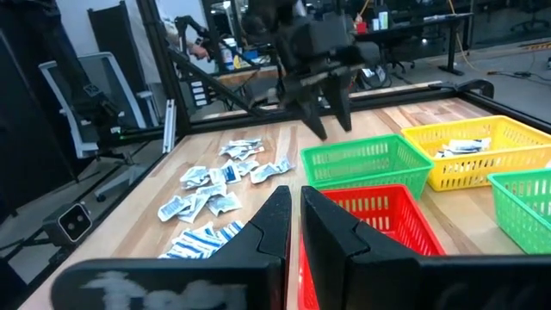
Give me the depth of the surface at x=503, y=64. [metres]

It's 3.720 m away.

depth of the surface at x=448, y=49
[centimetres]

It's 390.9 cm away.

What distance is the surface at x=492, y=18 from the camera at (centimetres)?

Estimated at 449.4 cm.

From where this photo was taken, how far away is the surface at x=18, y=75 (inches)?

Around 88.5 in.

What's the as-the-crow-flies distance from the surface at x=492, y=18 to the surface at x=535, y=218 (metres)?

Around 5.873 m.

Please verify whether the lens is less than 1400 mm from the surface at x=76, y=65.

Yes

